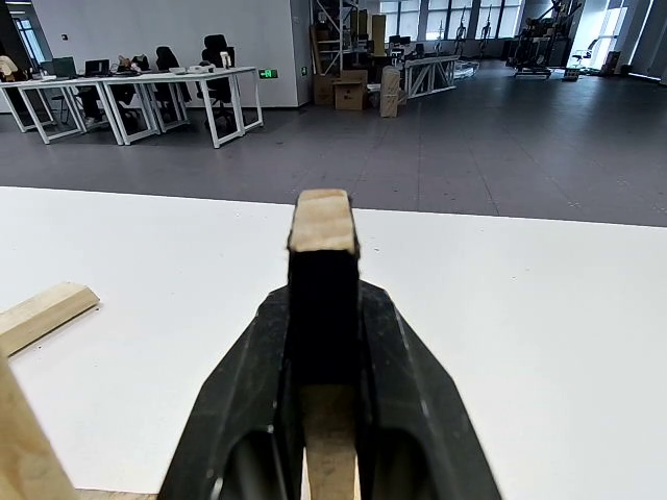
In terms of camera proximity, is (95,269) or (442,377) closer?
(442,377)

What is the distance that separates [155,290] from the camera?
0.983 ft

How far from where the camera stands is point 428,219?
391 millimetres

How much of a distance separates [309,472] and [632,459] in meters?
0.189

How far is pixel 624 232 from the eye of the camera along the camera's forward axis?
13.62 inches

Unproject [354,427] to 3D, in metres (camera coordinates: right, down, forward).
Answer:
(0.006, 0.036, 0.073)

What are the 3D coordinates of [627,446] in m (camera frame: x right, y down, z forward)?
(0.161, 0.095, 0.168)

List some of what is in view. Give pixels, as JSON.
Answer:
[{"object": "white wall", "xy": [137, 25]}]

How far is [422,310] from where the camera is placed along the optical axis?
261 mm

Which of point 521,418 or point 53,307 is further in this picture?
point 53,307

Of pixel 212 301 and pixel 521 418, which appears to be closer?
pixel 521 418

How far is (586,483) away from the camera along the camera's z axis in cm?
15.4

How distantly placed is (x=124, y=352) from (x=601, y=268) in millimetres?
420

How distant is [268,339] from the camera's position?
2.72 inches

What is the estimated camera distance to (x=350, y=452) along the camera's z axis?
78 millimetres

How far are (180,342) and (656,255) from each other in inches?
17.62

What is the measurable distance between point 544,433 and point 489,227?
0.247 metres

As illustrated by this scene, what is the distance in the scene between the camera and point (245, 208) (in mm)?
438
